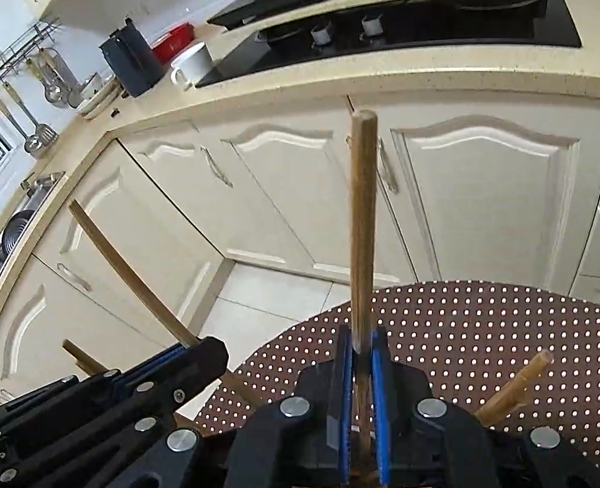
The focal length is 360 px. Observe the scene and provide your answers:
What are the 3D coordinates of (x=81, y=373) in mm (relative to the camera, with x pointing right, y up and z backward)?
(-699, -391, -933)

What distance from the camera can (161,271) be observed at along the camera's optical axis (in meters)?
1.192

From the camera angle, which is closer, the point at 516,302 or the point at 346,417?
the point at 346,417

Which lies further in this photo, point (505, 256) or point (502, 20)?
point (505, 256)

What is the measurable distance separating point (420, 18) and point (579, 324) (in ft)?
1.733

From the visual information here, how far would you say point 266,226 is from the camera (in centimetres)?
105.5

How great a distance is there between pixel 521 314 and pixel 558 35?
0.398m

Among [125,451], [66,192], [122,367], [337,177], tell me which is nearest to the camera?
[125,451]

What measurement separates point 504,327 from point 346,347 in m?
0.240

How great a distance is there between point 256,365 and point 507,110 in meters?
0.448

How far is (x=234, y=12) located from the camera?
24.28 inches

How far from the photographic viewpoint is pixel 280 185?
0.831 meters

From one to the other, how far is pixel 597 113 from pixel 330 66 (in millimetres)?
399

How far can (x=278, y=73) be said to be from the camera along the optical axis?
1.940ft

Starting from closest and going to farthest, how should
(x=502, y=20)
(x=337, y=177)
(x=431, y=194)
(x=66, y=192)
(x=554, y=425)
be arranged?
(x=554, y=425) < (x=502, y=20) < (x=431, y=194) < (x=337, y=177) < (x=66, y=192)

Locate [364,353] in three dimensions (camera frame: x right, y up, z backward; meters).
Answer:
(0.020, -0.035, -0.110)

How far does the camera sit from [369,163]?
7.6 centimetres

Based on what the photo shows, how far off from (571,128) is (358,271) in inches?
18.50

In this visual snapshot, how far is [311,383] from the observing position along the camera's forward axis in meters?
0.093

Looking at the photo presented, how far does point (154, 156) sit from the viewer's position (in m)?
0.970

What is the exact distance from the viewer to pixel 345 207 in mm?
793

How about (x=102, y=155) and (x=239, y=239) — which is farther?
(x=239, y=239)

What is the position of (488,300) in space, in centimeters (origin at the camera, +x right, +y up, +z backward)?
(17.2, -5.2, -29.9)
